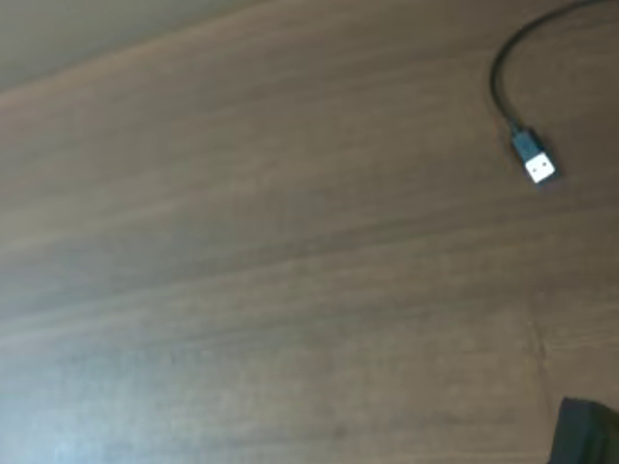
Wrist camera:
what's the side-to-side gap from the fingers to the USB plug
In inches, please.
=> 5.3 in right
